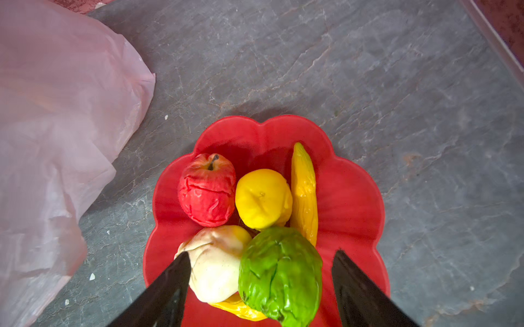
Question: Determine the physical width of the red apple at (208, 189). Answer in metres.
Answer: 0.057m

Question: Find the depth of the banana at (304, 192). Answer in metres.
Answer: 0.201m

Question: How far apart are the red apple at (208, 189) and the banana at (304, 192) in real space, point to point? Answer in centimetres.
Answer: 10.1cm

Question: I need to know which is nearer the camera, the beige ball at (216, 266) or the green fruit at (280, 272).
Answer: the green fruit

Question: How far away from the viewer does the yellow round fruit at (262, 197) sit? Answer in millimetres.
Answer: 183mm

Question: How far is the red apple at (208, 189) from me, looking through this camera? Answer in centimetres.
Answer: 17.9cm

